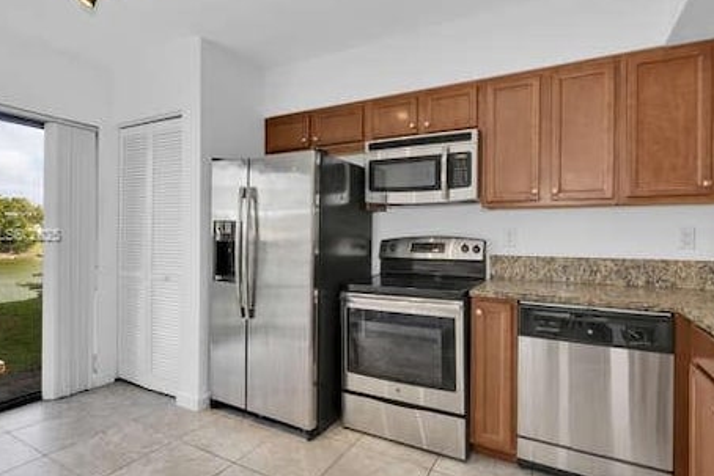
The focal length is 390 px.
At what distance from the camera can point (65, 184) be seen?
10.1 ft

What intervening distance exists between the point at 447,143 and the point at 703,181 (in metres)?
1.36

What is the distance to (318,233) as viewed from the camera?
97.0 inches

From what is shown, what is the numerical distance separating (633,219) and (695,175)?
42 cm

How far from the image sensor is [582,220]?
2527 millimetres

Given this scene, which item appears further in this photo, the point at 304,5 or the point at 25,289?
the point at 25,289

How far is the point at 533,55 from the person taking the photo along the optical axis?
8.09ft

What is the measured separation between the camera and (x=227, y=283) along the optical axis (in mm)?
2768

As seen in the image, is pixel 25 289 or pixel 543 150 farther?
pixel 25 289

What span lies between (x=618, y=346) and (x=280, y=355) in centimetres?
192

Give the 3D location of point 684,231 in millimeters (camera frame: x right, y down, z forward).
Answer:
(1924, -36, 2303)

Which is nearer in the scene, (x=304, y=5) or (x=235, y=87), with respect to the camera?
(x=304, y=5)

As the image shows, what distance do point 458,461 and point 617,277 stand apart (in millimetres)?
1474

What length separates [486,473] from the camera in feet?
7.04

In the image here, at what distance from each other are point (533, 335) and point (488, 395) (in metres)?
0.45

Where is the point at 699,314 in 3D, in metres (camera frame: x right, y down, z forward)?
(1.40, 0.32, 1.61)

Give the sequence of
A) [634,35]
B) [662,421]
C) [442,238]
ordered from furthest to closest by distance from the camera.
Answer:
[442,238] → [634,35] → [662,421]

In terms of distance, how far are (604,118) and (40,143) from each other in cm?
407

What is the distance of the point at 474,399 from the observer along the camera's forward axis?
7.43 ft

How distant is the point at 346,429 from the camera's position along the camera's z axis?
2616 mm

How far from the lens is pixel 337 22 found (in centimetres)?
271

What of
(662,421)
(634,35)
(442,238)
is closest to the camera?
(662,421)

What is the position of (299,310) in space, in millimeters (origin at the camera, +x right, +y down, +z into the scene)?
(-372, 465, 2496)
